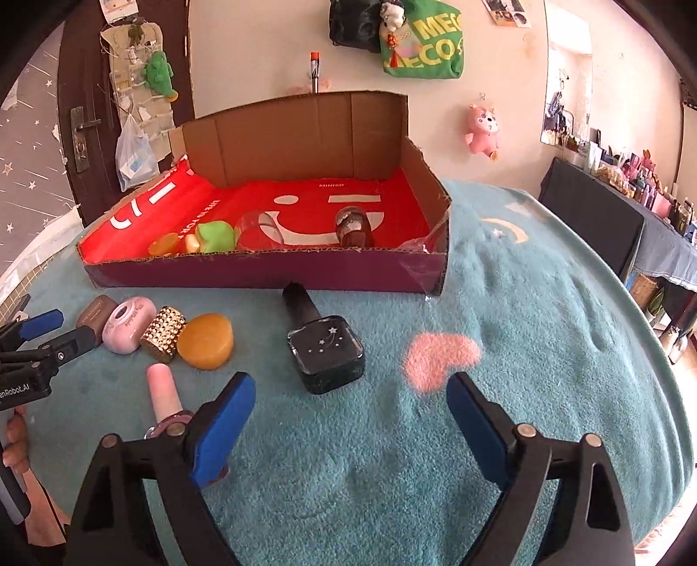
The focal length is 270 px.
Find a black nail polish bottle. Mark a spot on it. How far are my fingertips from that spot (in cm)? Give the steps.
Where the fingertips would meet: pixel (351, 375), depth ≈ 12.9 cm
Black nail polish bottle: pixel (327, 352), depth ≈ 13.0 cm
Ahead = object depth − fingertip depth = 13.0 − 12.9 = 0.1 cm
Right of the fingertips ≈ -1.2 cm
Down from the fingertips ≈ -1.1 cm
Total distance = √(ahead² + right² + down²) = √(0.1² + (-1.2)² + (-1.1)²) = 1.6 cm
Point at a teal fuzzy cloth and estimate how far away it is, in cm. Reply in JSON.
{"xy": [366, 472], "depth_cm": 10.1}
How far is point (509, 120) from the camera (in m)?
0.842
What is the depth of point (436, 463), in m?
0.101
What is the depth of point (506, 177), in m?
1.035
